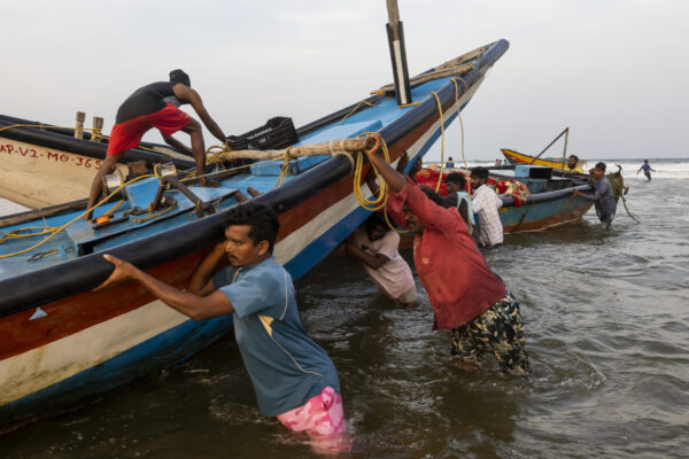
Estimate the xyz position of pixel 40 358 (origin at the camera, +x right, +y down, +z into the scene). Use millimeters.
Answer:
(-1429, 608, 2039)

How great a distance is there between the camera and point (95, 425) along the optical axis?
95.1 inches

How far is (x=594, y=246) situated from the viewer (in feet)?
24.8

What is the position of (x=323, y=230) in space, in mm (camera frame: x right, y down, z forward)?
(-174, 5, 3547)

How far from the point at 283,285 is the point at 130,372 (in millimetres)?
1295

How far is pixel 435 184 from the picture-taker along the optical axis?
6.28 metres

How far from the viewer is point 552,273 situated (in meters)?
5.68

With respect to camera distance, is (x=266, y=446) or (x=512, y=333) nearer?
(x=266, y=446)

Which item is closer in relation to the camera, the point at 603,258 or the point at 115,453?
the point at 115,453

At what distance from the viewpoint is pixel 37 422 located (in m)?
2.36

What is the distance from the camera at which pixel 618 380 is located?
2979 mm

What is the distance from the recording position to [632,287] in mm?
5000

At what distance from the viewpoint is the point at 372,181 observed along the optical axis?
3582 mm

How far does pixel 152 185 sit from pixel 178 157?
9.00ft

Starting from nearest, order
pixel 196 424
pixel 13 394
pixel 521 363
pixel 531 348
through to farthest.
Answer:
pixel 13 394, pixel 196 424, pixel 521 363, pixel 531 348

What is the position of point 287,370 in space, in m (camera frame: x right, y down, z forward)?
(-0.26, 0.63, 1.95)

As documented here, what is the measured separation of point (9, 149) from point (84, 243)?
4.43m

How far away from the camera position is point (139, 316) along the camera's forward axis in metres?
2.32

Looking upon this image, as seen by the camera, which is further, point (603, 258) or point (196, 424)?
point (603, 258)

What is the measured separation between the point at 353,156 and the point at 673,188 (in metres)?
23.5

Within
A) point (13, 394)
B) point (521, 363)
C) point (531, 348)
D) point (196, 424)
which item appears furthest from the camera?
point (531, 348)

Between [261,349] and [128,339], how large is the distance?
90 cm

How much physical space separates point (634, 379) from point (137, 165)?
14.6 feet
